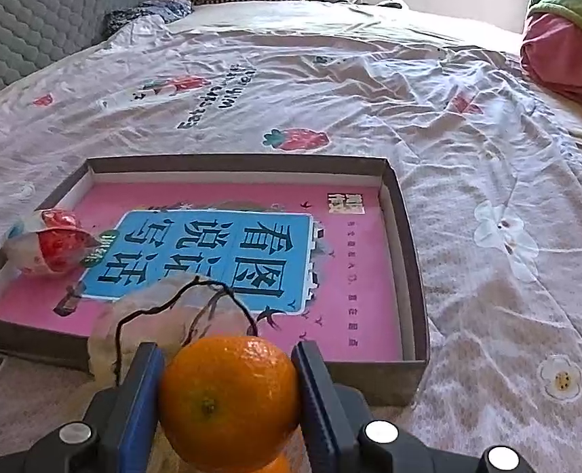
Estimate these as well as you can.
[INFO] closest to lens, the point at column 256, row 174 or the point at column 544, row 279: The point at column 544, row 279
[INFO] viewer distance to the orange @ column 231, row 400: 9cm
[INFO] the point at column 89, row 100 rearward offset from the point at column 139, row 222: 24cm
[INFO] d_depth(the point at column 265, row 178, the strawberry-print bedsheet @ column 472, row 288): 11cm
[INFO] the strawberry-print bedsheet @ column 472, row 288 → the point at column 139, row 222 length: 28cm
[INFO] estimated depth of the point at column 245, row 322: 19cm
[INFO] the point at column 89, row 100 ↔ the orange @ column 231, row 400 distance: 63cm
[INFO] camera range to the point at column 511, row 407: 21cm
